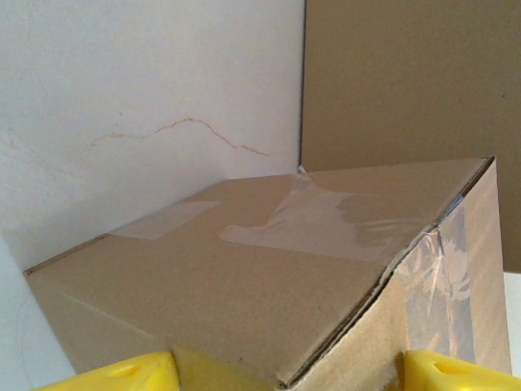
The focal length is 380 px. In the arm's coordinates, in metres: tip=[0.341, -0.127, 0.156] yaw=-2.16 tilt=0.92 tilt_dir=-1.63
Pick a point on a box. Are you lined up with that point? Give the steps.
Box: pixel (259, 277)
Spot straight below the gripper: (285, 369)
Offset right in the image ~ 0.003 m
Offset up in the image ~ 0.020 m
Image right, in the arm's axes = (cos(yaw), sin(yaw)) = (cos(-2.16), sin(-2.16)) = (-0.556, -0.831)
Image up, in the arm's axes = (-sin(yaw), cos(yaw)) = (0.831, -0.556)
Move = offset right * image right + offset up * image up = 0.003 * (-0.556, -0.831) + 0.020 * (0.831, -0.556) = (0.015, -0.014) m
Goal = tip + move = (0.341, -0.127) + (0.015, -0.014) = (0.356, -0.141) m
Distance to move = sqrt(0.015**2 + (-0.014)**2) = 0.021 m
Lined up (within 0.02 m)? 0.021 >= 0.02, so no
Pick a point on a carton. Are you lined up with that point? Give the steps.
Carton: pixel (422, 85)
Spot straight below the gripper: (285, 369)
Offset right in the image ~ 0.170 m
Offset up in the image ~ 0.118 m
Image right, in the arm's axes = (cos(yaw), sin(yaw)) = (cos(-2.16), sin(-2.16)) = (-0.556, -0.831)
Image up, in the arm's axes = (-sin(yaw), cos(yaw)) = (0.831, -0.556)
Move = offset right * image right + offset up * image up = 0.170 * (-0.556, -0.831) + 0.118 * (0.831, -0.556) = (0.004, -0.207) m
Goal = tip + move = (0.341, -0.127) + (0.004, -0.207) = (0.345, -0.334) m
Distance to move = sqrt(0.004**2 + (-0.207)**2) = 0.207 m
Lined up (within 0.02 m)? 0.207 >= 0.02, so no
